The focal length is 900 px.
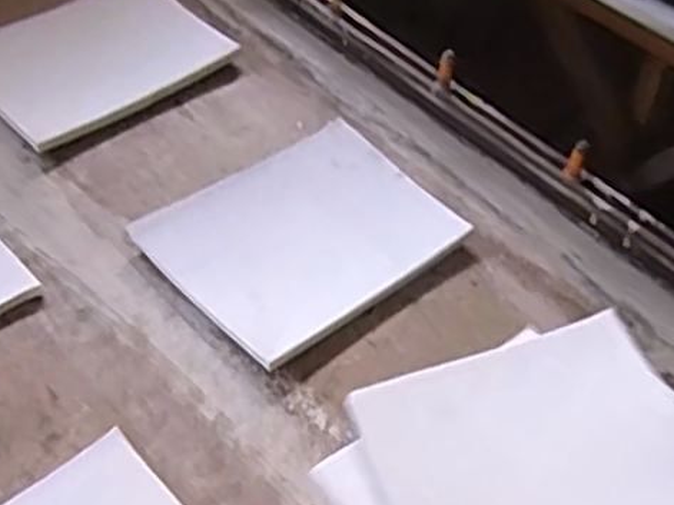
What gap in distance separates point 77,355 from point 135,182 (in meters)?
0.22

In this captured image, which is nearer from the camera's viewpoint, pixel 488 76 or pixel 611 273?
pixel 611 273

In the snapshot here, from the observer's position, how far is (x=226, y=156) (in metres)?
0.95

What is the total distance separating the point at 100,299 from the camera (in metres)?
0.82

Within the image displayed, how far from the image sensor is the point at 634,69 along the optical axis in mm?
1260

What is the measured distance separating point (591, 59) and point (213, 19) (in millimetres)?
549

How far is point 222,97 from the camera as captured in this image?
99.6 centimetres

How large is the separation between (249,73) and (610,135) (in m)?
0.56

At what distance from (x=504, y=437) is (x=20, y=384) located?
0.41 metres

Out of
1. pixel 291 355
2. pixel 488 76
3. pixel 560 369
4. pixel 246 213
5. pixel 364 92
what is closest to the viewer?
pixel 560 369

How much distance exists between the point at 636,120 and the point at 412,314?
2.004 feet

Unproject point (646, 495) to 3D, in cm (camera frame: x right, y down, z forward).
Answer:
(19.9, 15.7, 57.8)

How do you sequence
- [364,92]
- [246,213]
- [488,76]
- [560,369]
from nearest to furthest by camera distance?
[560,369]
[246,213]
[364,92]
[488,76]

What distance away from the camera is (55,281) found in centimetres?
82.1

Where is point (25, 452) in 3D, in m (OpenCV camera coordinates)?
(-0.255, 0.164, 0.716)

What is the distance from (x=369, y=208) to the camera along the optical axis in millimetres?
874

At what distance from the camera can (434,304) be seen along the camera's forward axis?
83.3 cm

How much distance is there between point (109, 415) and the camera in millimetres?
740

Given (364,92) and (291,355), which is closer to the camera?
(291,355)

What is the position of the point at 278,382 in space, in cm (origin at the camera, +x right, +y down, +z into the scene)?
(-5.1, 11.3, 76.9)

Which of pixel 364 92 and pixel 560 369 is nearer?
pixel 560 369

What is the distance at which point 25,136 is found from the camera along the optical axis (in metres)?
0.93

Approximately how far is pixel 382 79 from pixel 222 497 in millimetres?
523
